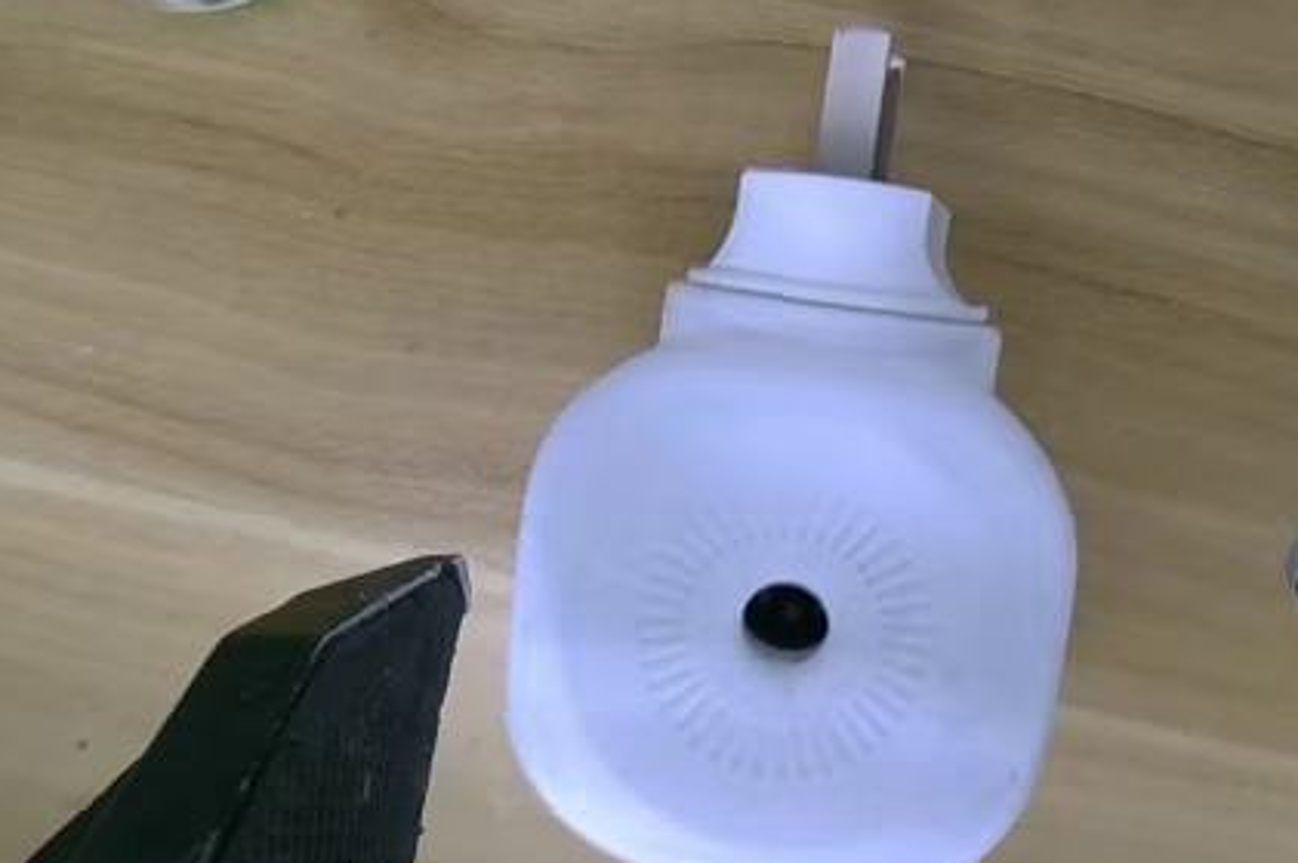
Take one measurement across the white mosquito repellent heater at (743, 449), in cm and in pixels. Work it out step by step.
True size: about 4.5 cm
Endpoints: (559, 422), (1065, 497)
Apparent size = sqrt((1065 - 559)^2 + (497 - 422)^2) = 512 px
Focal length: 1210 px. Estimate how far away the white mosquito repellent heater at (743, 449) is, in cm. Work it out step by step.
Depth = focal length * true size / apparent size = 1210 * 4.5 / 512 = 10.6 cm
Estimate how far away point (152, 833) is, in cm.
6.1
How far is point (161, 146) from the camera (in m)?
0.160
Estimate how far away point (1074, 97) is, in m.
0.153
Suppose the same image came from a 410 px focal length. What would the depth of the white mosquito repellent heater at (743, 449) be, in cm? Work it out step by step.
Depth = focal length * true size / apparent size = 410 * 4.5 / 512 = 3.6 cm
